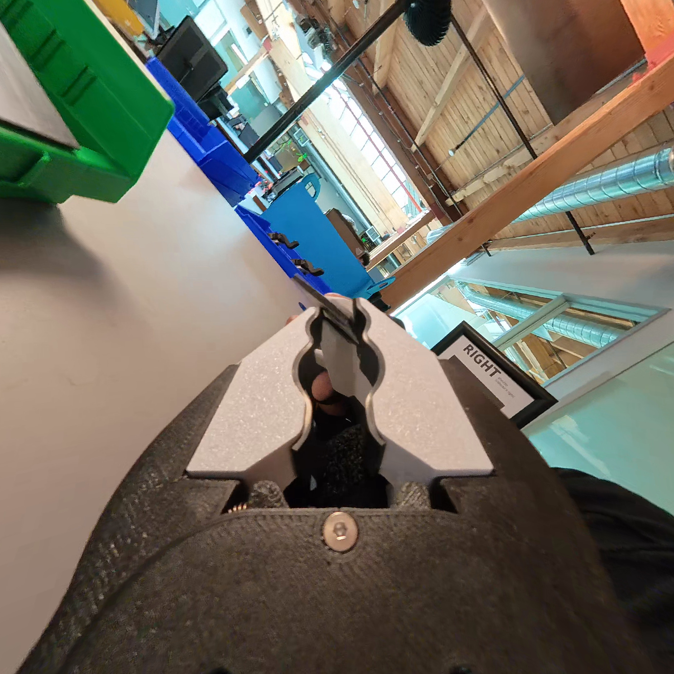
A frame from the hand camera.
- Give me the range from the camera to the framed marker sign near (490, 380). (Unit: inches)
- I'd estimate 23.2in.
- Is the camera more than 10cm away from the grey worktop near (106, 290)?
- yes
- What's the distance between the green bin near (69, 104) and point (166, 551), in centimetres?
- Close to 26.8cm.
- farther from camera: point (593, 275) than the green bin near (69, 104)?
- yes
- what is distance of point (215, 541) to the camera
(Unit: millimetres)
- Depth: 49mm.
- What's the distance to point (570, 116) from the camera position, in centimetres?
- 237.0cm or so.
